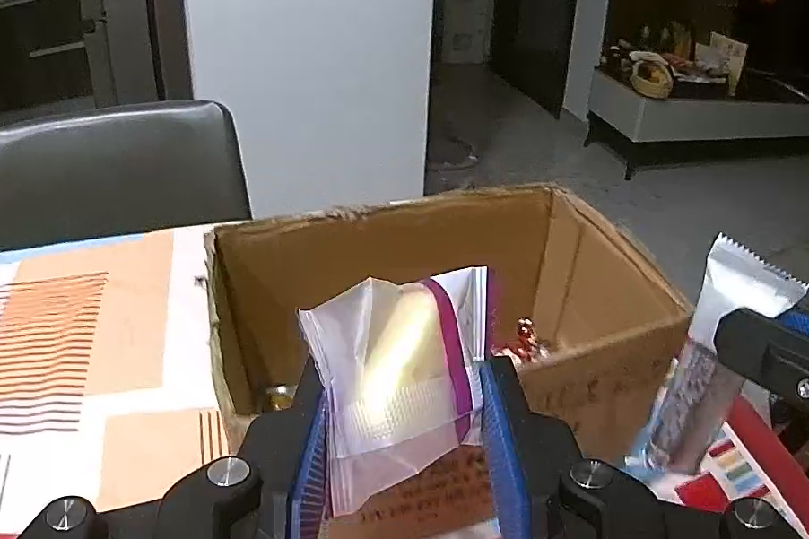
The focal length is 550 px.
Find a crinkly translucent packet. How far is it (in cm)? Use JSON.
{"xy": [394, 376], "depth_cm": 10.4}
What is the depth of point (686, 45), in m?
2.310
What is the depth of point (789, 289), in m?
0.139
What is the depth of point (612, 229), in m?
0.325
